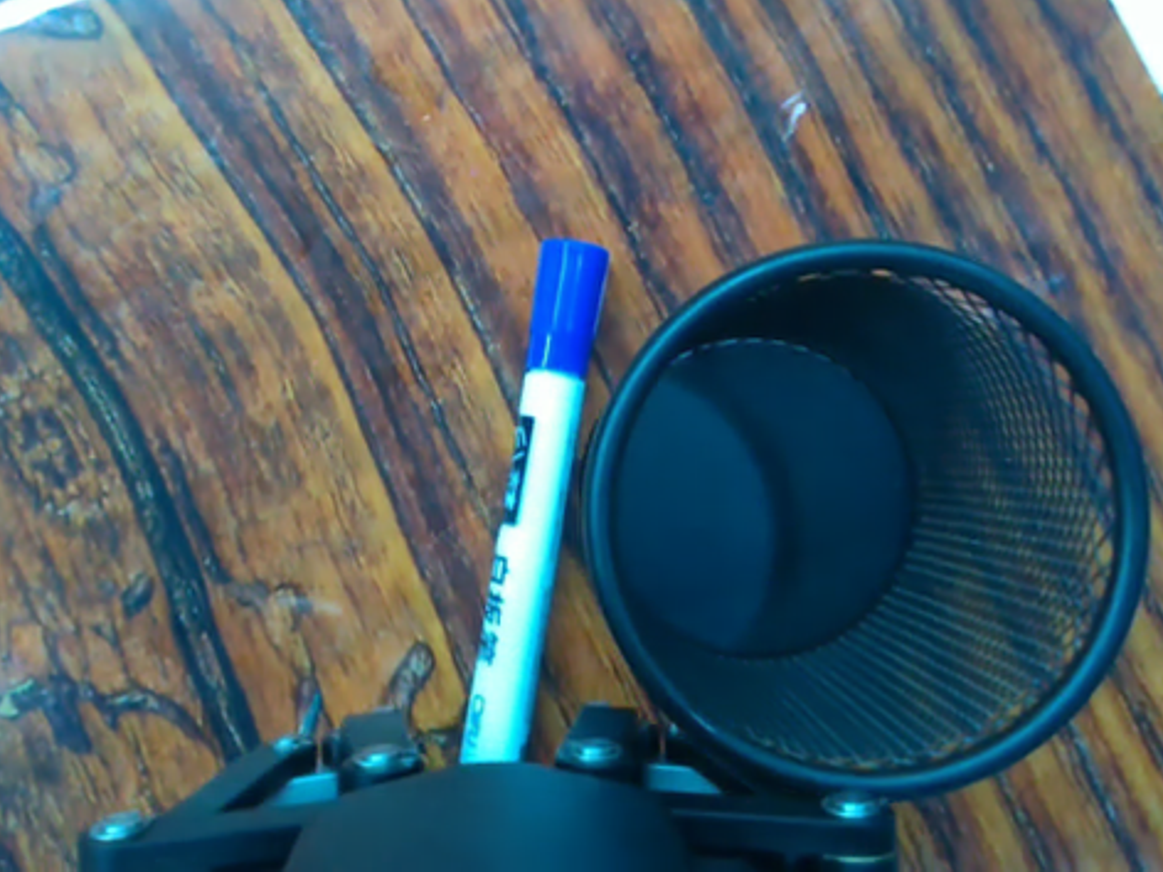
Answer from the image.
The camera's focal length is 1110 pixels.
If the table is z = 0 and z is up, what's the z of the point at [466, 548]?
0 millimetres

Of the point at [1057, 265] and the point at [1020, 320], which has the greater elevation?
The point at [1020, 320]

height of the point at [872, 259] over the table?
92 millimetres

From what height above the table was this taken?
277 millimetres

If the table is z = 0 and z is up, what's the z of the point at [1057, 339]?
98 millimetres

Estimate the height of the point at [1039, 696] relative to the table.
90 millimetres

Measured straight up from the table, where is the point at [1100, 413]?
96 millimetres

